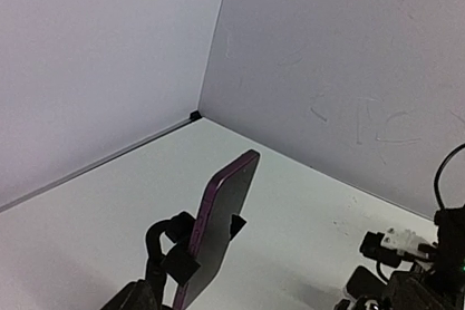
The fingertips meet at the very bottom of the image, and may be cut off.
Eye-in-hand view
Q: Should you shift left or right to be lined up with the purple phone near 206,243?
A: Left for the purple phone near 206,243.
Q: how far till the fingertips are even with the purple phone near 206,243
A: Roughly 0.133 m ahead of the tips.
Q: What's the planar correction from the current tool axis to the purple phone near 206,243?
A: Go 0.047 m to the left and 0.112 m down.
